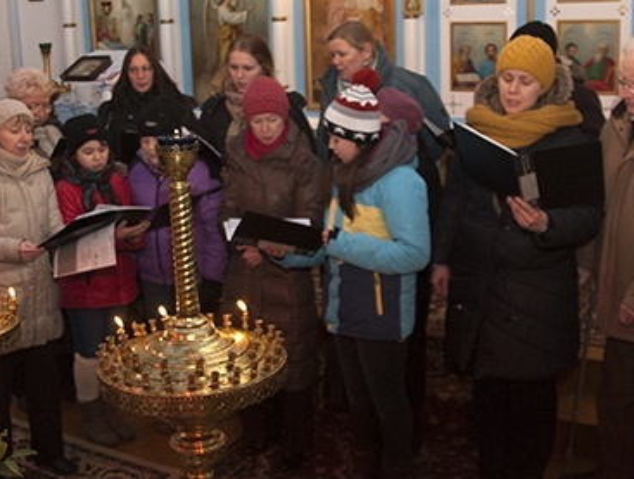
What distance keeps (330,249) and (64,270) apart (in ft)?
4.27

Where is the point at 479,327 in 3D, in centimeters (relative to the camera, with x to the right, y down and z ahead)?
(68, 37, 441)

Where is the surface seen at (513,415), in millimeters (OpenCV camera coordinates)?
(846, 759, 4519)

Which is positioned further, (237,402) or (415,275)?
(415,275)

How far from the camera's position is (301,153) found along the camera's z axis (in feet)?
14.8

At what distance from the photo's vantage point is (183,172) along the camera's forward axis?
8.03 feet

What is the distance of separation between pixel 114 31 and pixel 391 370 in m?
6.71

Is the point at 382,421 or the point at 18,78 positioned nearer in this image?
the point at 382,421

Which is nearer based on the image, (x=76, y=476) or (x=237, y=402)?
(x=237, y=402)

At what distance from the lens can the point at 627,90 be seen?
4080 mm

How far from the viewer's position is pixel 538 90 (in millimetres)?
4143

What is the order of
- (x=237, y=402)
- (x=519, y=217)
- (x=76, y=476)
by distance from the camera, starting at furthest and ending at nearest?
1. (x=76, y=476)
2. (x=519, y=217)
3. (x=237, y=402)

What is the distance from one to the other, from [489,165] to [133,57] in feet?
7.81

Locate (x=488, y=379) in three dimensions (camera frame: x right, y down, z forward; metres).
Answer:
(0.74, 0.60, 4.53)

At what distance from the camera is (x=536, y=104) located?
4.20 metres

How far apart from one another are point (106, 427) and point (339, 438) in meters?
1.23

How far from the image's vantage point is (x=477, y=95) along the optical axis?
4498mm

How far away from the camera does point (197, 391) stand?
2.33 meters

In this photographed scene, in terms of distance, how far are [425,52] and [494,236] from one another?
4.22m

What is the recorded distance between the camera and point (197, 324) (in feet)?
8.26

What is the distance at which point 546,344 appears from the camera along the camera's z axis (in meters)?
4.31

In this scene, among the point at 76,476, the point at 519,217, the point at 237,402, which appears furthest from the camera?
the point at 76,476

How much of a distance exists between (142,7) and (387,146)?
20.7ft
